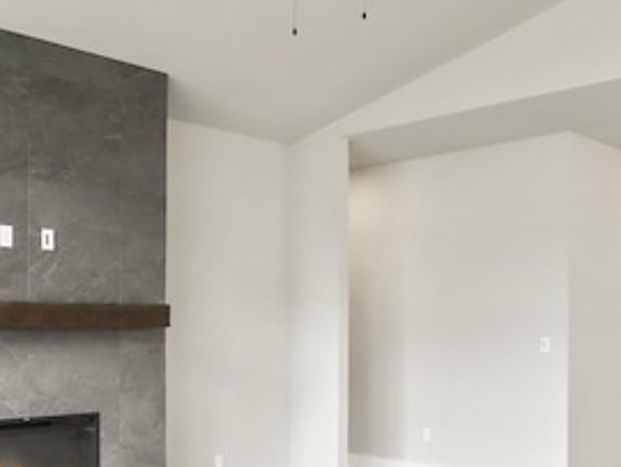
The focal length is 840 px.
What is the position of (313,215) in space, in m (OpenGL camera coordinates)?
(0.01, 0.13, -6.68)

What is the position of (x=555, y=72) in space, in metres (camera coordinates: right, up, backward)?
(1.51, 0.98, -5.47)

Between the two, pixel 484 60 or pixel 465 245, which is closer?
pixel 484 60

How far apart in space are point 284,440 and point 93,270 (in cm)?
253

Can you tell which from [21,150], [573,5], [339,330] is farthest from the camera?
[339,330]

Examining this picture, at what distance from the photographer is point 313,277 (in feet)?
21.7

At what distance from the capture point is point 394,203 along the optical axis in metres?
7.52

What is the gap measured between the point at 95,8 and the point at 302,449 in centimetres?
372

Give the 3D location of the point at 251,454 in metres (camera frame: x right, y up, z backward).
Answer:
(-0.46, -1.72, -6.36)

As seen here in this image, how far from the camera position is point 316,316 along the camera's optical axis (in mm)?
6581

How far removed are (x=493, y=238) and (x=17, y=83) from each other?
392cm

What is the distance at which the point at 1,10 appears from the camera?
4370 mm

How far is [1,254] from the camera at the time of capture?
14.5 feet

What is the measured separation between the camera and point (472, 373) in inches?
270

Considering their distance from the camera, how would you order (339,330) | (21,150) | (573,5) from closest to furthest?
(21,150), (573,5), (339,330)

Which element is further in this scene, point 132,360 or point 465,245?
point 465,245

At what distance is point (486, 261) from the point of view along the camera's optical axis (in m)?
6.89

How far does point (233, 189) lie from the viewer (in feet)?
21.3

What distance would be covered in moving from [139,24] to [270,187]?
7.39 feet

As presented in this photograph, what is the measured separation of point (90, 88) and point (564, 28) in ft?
9.59

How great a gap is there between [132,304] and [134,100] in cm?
127

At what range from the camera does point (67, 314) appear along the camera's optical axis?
14.9ft
